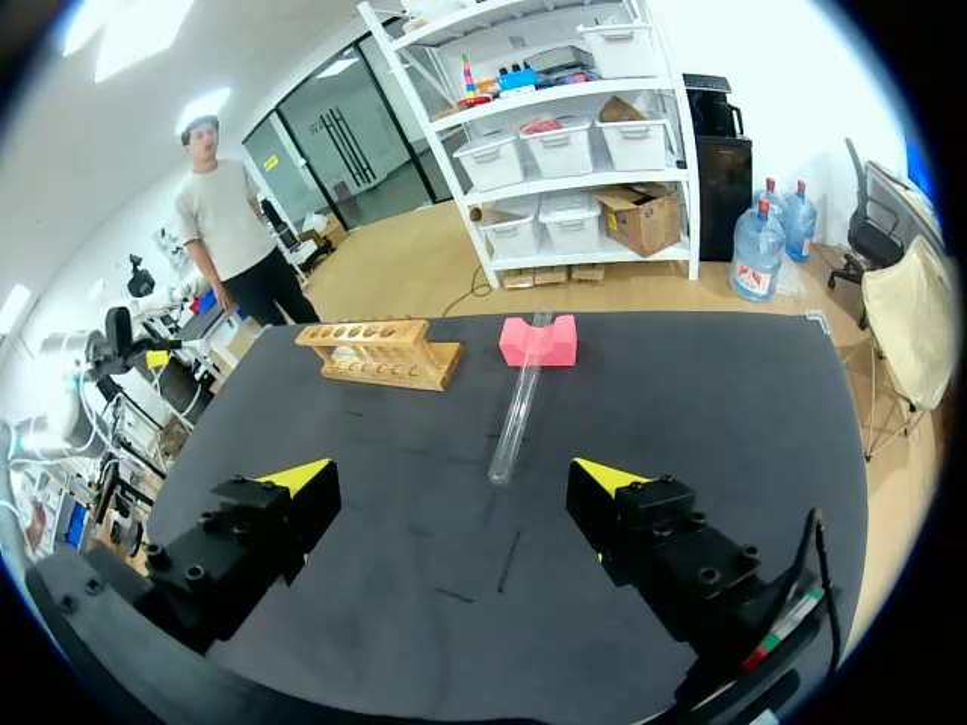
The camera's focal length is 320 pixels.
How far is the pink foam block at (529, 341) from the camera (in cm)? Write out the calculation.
Real size ≈ 8.3 cm
Opposite edges: (499, 341), (576, 341)
Size in pixels = 576 - 499 = 77 px
Depth = focal length · real size / size in pixels = 320 · 8.3 / 77 = 34.5 cm
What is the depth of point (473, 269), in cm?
209.0
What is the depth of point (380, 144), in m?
3.085
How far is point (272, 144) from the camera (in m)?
3.318
